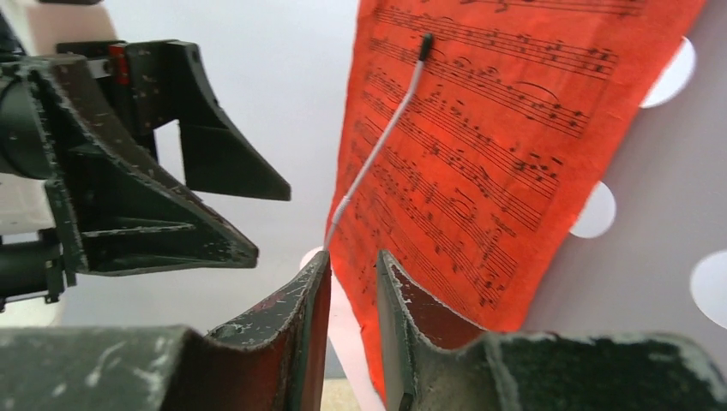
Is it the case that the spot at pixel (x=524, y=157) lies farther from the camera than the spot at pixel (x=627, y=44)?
yes

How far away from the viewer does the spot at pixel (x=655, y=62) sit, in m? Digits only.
0.094

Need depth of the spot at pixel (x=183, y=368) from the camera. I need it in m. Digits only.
0.035

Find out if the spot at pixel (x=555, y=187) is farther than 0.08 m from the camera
yes

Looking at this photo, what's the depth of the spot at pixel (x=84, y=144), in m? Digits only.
0.157

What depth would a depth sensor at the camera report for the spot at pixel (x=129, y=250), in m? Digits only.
0.187

